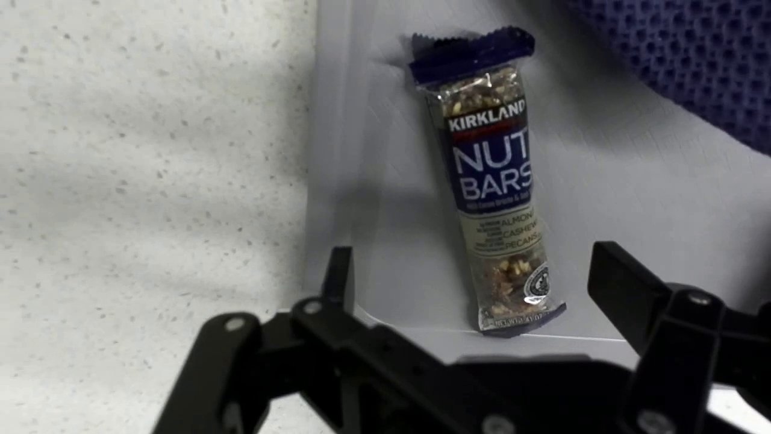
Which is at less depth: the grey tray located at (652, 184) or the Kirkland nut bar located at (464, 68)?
Kirkland nut bar
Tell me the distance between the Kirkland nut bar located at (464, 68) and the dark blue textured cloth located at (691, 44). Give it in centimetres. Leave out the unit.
7.0
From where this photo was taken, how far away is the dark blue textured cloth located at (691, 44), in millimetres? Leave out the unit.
134
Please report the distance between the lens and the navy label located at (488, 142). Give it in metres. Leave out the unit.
0.172
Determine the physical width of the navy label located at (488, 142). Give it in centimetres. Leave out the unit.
3.3
